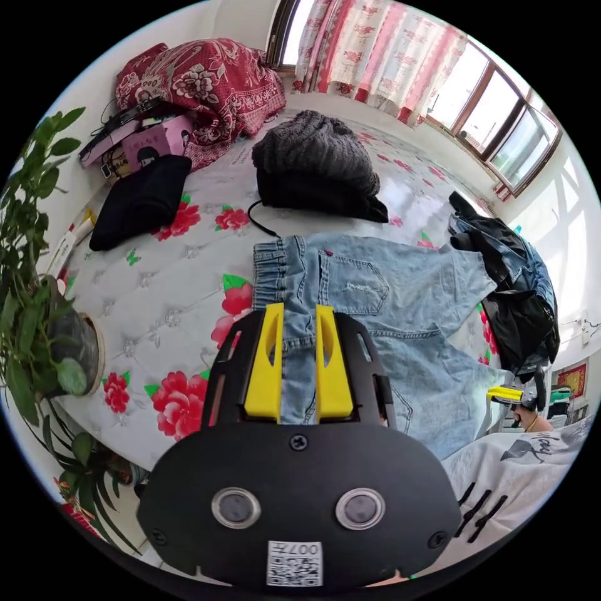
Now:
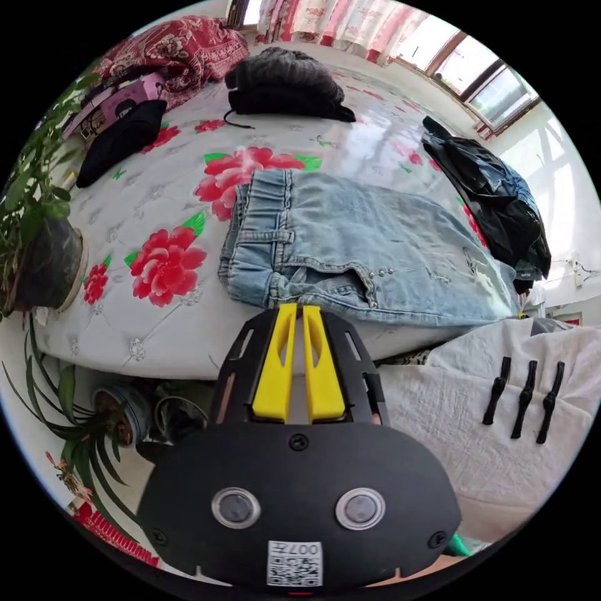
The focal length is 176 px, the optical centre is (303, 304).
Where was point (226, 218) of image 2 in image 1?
hidden
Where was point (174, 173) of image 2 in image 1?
[190, 295]
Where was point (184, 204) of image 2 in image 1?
[201, 348]
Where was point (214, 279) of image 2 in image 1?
hidden
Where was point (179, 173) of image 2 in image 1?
[195, 298]
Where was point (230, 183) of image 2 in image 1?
hidden
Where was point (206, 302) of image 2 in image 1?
hidden
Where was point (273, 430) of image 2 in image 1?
on the gripper
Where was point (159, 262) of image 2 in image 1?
[181, 407]
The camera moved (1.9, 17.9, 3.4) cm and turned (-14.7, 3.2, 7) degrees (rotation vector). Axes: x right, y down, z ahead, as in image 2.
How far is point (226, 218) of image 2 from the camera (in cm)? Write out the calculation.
In image 1: hidden, so can't triangulate
Depth: about 22.0 cm
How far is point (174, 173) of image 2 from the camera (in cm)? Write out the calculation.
In image 1: (190, 295)
Lens distortion: too large to triangulate
Depth: about 21.2 cm
